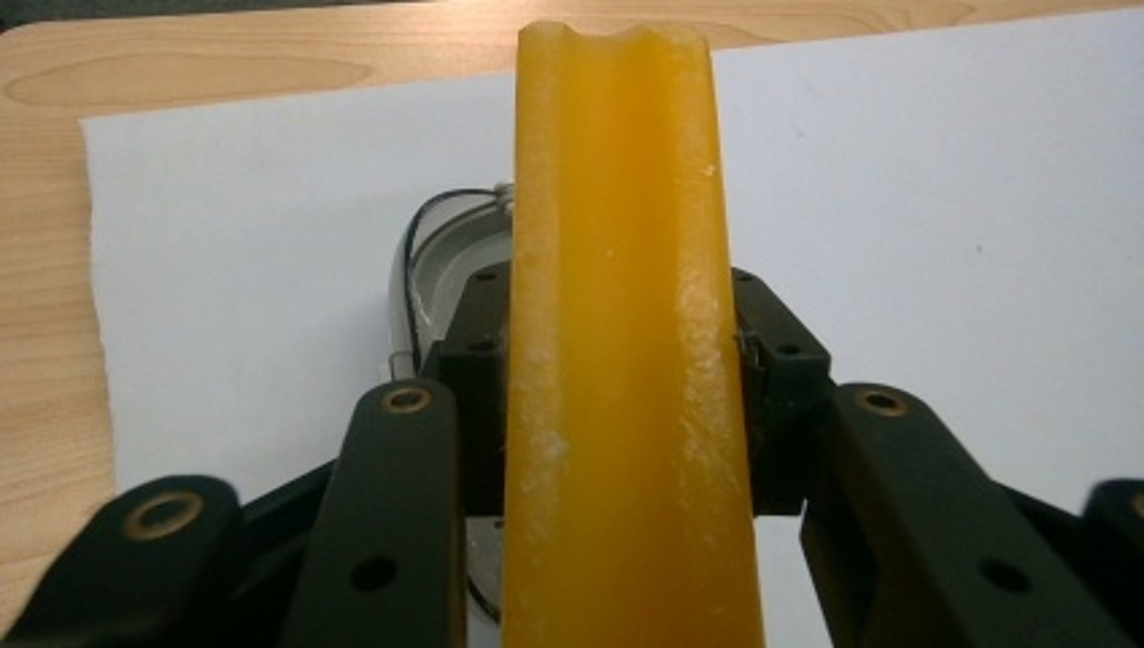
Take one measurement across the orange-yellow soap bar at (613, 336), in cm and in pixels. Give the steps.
Physical span ~ 3.1 cm
Edge pixels: (511, 336), (732, 336)
Apparent span = 732 - 511 = 221 px
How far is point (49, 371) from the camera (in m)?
0.194
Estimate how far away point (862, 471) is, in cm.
6.6
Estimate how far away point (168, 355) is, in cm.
18.8
